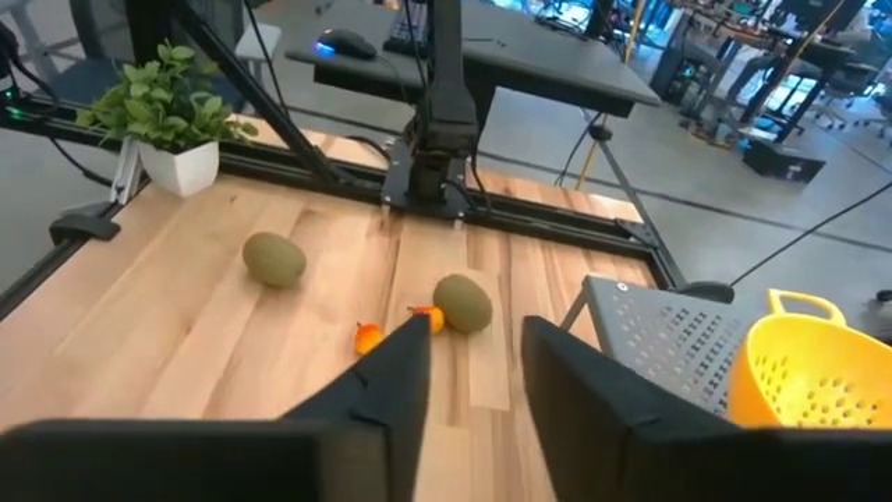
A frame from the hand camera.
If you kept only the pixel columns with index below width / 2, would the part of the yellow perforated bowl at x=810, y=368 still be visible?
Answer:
no
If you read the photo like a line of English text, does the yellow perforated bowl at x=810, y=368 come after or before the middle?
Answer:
after
